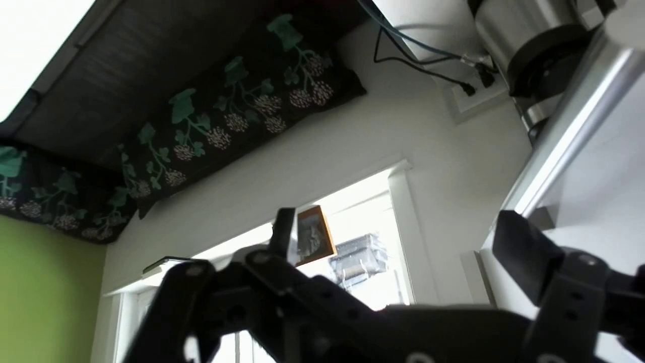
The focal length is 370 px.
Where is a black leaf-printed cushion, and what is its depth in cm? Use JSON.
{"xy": [283, 79], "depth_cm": 110.1}
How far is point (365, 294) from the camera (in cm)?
96.2
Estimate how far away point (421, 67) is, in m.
0.869
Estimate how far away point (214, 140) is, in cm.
125.6
